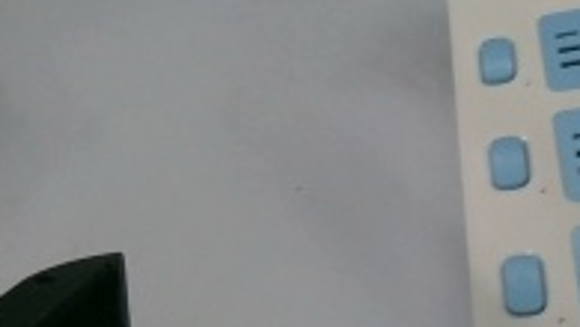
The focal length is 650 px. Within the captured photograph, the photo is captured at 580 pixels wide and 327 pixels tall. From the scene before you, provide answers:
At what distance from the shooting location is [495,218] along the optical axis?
0.646 ft

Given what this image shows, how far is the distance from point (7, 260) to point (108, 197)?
0.179 feet

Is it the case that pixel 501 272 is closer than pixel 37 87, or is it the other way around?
pixel 501 272

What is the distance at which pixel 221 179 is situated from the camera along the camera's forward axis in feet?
0.93

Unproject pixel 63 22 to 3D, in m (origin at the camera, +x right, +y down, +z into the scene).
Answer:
(-0.122, -0.076, 0.381)

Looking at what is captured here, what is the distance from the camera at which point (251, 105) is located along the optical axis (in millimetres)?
298

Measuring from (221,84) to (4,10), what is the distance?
172 millimetres

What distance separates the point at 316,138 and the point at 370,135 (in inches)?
0.92

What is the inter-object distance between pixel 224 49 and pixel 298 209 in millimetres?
102

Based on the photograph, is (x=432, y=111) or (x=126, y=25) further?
(x=126, y=25)

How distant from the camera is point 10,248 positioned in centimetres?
31.0

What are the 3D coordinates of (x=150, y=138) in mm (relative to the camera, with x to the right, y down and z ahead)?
(-63, -11, 311)

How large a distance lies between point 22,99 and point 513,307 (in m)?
0.28

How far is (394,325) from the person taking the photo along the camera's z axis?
221 mm

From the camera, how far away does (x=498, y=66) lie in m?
0.22

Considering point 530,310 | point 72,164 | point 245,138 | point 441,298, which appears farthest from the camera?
point 72,164

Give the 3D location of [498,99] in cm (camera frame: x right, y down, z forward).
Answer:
(7.2, -2.2, 21.8)

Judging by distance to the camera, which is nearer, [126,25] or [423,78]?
[423,78]

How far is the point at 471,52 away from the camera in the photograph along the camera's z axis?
23.2 cm

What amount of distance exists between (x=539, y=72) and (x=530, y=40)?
1.5 centimetres

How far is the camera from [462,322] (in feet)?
0.69

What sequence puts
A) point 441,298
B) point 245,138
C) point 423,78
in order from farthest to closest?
point 245,138, point 423,78, point 441,298

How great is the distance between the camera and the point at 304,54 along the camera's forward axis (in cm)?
30.1
